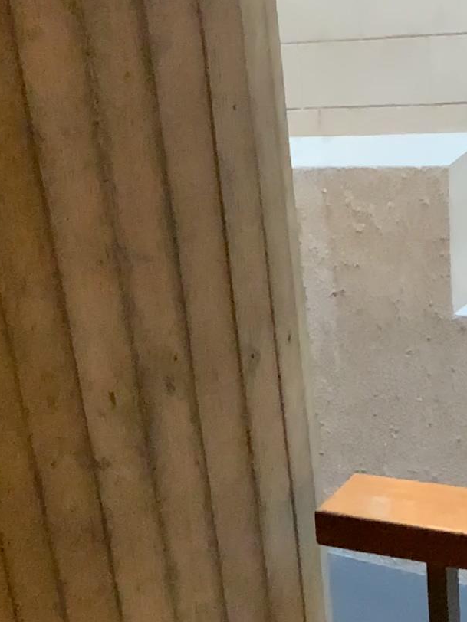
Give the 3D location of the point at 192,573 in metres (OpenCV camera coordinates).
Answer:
(-0.05, 0.30, 1.39)

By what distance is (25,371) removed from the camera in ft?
4.25

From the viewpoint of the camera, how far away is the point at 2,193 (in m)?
1.24

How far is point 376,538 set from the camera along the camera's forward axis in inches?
54.0

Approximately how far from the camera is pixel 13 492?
4.41 feet

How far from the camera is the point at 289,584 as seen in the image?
4.88 feet

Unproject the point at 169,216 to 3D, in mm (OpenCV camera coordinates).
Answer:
(-66, -96, 1290)

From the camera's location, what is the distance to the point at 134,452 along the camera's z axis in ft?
4.36

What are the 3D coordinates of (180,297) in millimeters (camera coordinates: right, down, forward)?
(-56, -14, 1315)

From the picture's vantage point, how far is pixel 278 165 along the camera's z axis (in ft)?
4.69

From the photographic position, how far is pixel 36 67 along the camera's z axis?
120 cm

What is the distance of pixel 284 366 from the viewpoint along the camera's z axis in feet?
4.77
